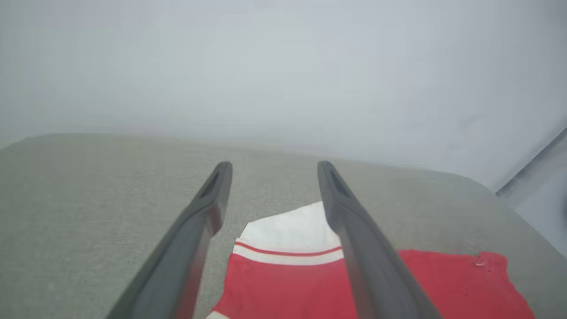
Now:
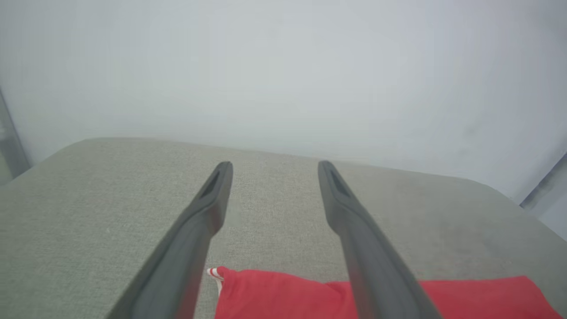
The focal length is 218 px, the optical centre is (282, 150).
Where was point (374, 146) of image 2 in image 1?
[369, 140]
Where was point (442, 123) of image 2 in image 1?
[440, 118]
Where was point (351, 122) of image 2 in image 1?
[347, 114]
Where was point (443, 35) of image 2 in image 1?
[454, 21]
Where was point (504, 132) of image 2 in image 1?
[498, 128]
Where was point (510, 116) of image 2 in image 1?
[507, 111]
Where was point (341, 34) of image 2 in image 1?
[344, 13]
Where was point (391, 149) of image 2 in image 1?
[386, 144]
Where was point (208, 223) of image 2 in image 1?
on the gripper
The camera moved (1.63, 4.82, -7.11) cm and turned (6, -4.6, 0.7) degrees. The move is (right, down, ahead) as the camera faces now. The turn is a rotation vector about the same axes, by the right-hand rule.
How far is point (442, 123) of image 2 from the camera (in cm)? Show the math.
Match in image 1: (440, 118)
Lens distortion: small
Corrected for the turn = (440, 118) rotated by (-6, 4.6, -0.7) degrees = (466, 138)
Shift in x = 466 - 442 = 24 px
Pixels from centre = 466 - 282 = 184 px
Depth = (focal length × move right - pixels from centre × move ahead) / shift = (218 × 1.63 - 184 × (-7.11)) / 24 = (355.34 - (-1308.24)) / 24 = 1663.58 / 24 = 69.3 cm
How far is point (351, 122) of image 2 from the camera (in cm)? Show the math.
Match in image 1: (347, 114)
Lens distortion: small
Corrected for the turn = (347, 114) rotated by (-6, 4.6, -0.7) degrees = (365, 136)
Shift in x = 365 - 351 = 14 px
Pixels from centre = 365 - 282 = 83 px
Depth = (focal length × move right - pixels from centre × move ahead) / shift = (218 × 1.63 - 83 × (-7.11)) / 14 = (355.34 - (-590.13)) / 14 = 945.47 / 14 = 67.5 cm
